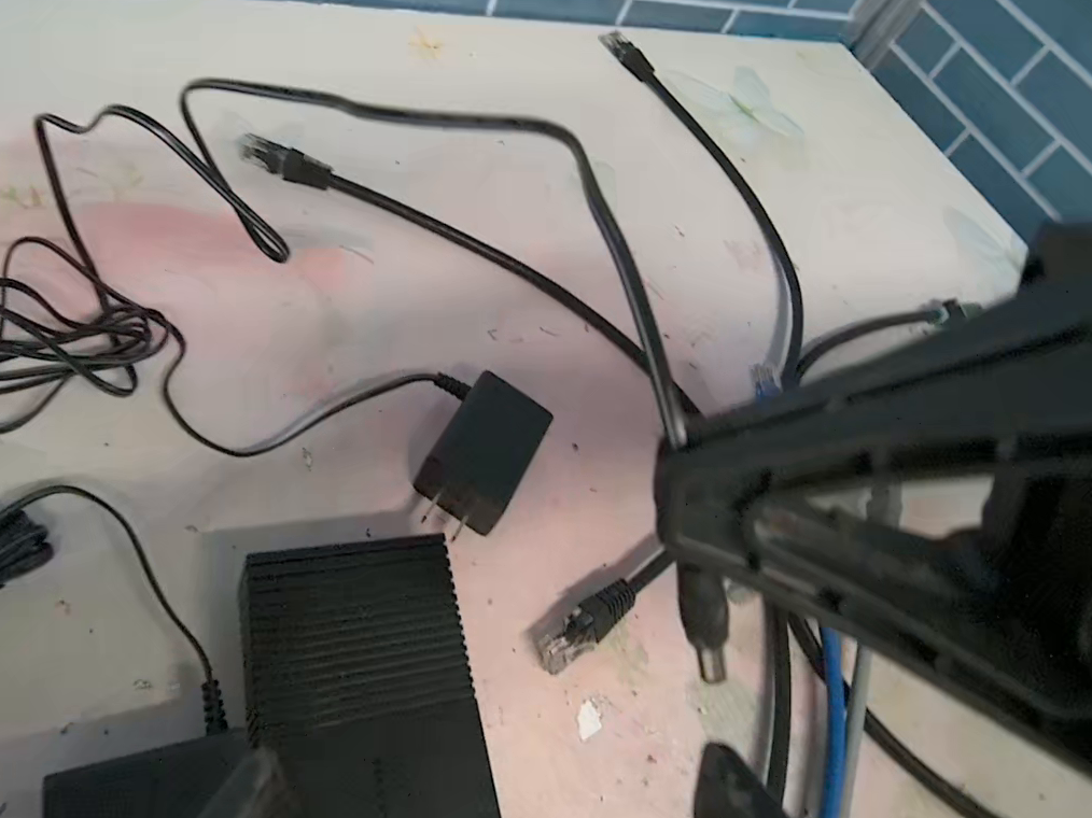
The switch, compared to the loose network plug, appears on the left side in the image.
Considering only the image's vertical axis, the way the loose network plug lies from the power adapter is down.
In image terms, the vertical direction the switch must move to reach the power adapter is up.
